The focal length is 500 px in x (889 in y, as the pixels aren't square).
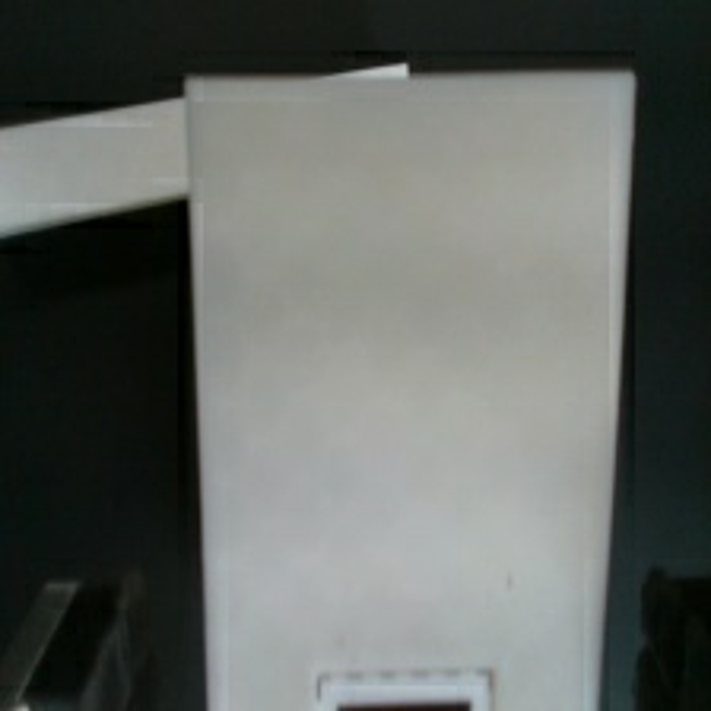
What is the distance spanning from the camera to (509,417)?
0.070 m

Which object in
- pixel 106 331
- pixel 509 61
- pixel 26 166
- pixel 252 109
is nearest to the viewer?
pixel 252 109

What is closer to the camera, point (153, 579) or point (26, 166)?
point (26, 166)

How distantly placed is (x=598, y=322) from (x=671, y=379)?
0.245m

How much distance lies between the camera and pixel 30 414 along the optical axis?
0.215m

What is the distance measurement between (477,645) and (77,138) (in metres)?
0.179

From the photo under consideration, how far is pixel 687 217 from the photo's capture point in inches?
10.51

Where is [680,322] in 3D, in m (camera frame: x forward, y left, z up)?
(0.271, -0.172, 0.008)

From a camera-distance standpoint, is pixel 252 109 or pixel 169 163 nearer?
pixel 252 109

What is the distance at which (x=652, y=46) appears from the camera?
25.6cm

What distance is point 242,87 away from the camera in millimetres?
64

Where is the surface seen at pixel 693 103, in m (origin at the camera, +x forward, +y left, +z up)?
(0.262, -0.174, 0.073)

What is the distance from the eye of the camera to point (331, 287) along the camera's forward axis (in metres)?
0.067

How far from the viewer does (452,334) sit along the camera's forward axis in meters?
0.069

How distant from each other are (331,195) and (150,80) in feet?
0.591

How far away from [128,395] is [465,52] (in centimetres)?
17.9

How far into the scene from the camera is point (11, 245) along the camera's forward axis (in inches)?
8.19

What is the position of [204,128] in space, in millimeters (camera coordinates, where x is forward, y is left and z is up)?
(64, 20, 16)

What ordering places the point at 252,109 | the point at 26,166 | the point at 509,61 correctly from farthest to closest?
the point at 509,61 > the point at 26,166 > the point at 252,109

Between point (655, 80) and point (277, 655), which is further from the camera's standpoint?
point (655, 80)

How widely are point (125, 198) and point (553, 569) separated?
0.174m

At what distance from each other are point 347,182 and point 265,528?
2.9cm

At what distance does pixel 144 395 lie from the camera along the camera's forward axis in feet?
0.735
